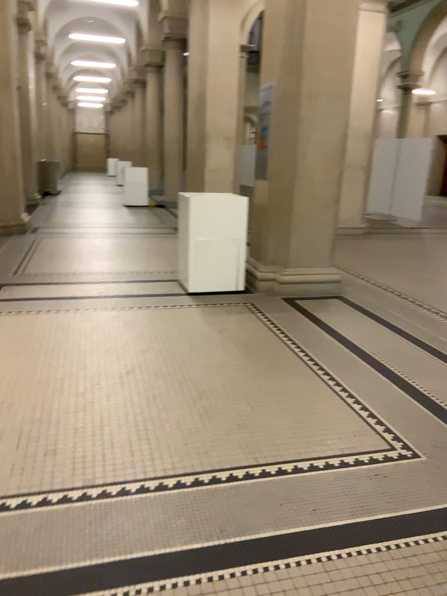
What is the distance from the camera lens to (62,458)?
2.32 meters

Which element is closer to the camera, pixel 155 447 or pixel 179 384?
pixel 155 447

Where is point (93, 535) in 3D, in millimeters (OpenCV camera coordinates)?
(-493, 898, 1864)

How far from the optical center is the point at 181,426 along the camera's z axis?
2.63 metres

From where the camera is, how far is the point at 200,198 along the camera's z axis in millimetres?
4957

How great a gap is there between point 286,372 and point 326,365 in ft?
1.06

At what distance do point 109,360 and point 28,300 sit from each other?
5.48 feet

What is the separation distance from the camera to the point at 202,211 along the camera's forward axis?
16.1ft

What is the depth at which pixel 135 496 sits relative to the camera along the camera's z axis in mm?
2092

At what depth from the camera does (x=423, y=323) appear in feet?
14.5

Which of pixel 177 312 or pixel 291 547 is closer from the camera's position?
pixel 291 547

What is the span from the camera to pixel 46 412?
107 inches

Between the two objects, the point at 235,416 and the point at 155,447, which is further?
the point at 235,416

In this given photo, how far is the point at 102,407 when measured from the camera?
279 cm

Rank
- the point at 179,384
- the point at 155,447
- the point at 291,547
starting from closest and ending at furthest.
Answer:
the point at 291,547
the point at 155,447
the point at 179,384

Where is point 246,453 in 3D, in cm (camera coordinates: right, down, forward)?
(11, 76, 241)

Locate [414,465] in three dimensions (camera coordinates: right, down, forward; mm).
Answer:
(907, 808, 2371)

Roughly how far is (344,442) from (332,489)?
0.40 metres

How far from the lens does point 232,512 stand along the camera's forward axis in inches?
79.3

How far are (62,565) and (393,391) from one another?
7.14 feet

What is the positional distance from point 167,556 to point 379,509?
2.93ft

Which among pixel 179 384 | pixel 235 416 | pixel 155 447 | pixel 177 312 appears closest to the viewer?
pixel 155 447

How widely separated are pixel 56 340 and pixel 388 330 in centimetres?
271
